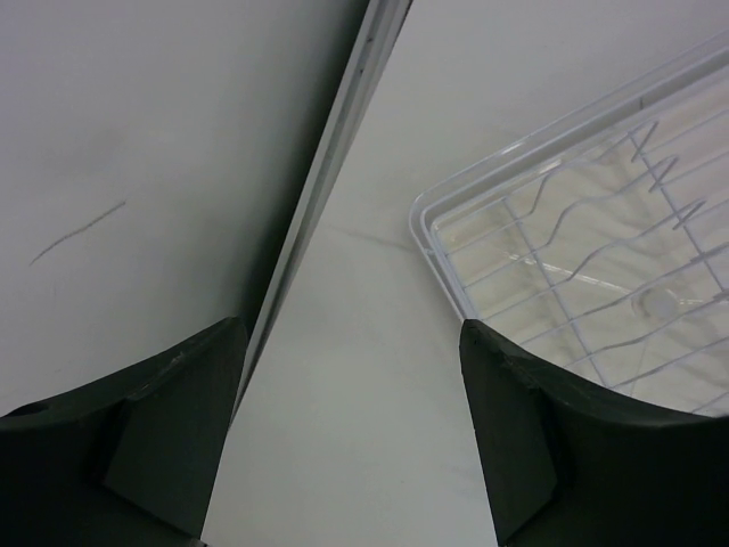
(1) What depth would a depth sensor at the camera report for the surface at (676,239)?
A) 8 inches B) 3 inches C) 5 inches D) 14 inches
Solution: D
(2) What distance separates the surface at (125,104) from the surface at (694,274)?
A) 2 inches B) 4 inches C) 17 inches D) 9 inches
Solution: C
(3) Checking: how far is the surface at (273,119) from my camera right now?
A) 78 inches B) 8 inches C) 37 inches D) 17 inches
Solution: D
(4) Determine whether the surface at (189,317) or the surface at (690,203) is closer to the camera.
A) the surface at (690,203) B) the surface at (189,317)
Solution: A
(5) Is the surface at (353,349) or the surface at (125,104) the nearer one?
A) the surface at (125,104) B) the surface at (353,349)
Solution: A
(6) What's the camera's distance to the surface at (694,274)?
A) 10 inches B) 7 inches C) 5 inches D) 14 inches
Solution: D
